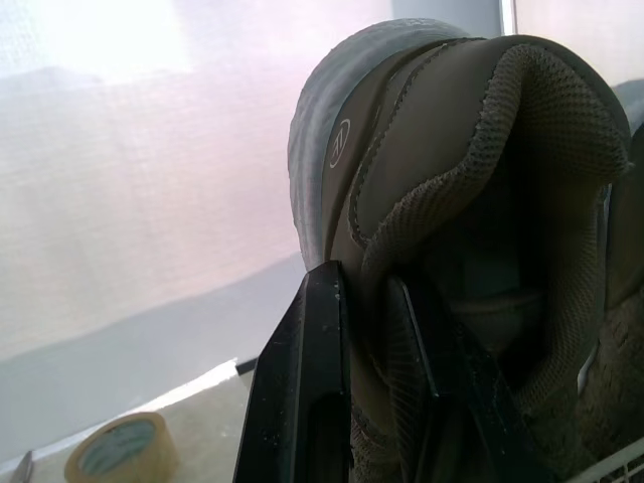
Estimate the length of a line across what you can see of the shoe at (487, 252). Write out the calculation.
Real span ≈ 8.0 cm
Endpoints: (303, 252), (604, 252)
Span in pixels = 604 - 303 = 301 px
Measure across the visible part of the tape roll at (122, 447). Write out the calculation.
Real span ≈ 10.5 cm
Endpoints: (77, 447), (174, 447)
Span in pixels = 174 - 77 = 97 px
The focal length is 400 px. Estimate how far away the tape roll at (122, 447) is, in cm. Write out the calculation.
Distance from the camera = focal length × real span / span in pixels = 400 × 10.5 / 97 = 43.3 cm
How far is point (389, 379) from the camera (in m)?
0.079
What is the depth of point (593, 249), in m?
0.079
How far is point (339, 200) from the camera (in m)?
0.103
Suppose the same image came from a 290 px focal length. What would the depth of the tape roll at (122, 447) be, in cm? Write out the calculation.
Distance from the camera = focal length × real span / span in pixels = 290 × 10.5 / 97 = 31.4 cm
